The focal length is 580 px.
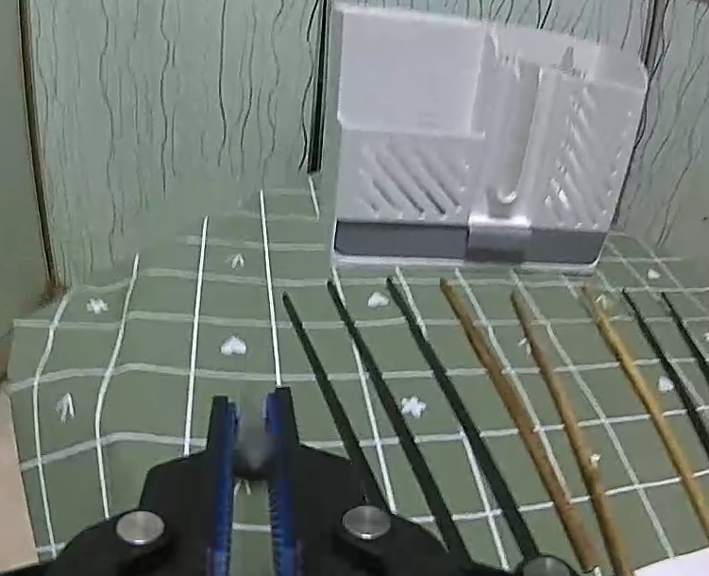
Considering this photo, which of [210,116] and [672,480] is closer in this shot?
[672,480]

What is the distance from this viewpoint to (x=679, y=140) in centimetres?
73.4

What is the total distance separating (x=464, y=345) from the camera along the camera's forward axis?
0.373 m

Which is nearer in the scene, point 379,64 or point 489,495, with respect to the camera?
point 489,495

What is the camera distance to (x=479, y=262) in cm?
45.4

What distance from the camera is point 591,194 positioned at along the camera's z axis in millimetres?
436

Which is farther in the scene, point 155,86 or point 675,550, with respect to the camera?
point 155,86

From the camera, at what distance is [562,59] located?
0.450 metres

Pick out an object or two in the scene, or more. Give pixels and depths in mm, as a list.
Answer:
- white rack [481,149]: 400 mm
- counter [151,395]: 292 mm

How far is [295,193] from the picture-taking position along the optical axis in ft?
1.754

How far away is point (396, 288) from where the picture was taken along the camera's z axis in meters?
0.405

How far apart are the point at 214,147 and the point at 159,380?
574 mm

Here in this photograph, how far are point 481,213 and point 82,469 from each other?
1.080 feet

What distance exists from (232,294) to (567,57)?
13.52 inches

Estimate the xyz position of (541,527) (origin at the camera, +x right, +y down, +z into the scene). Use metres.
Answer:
(0.097, 0.117, 0.262)

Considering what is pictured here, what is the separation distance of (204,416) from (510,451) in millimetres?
165

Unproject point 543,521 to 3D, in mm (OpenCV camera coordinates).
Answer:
(98, 115, 265)

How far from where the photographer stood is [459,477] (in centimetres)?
28.2
